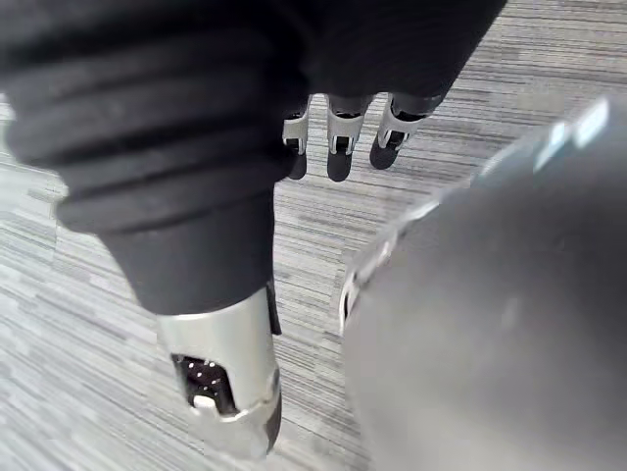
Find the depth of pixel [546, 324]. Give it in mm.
~101mm.
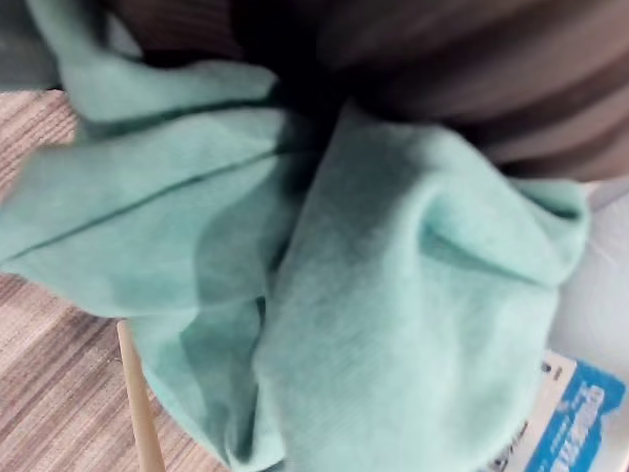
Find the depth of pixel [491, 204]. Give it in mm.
~60mm.
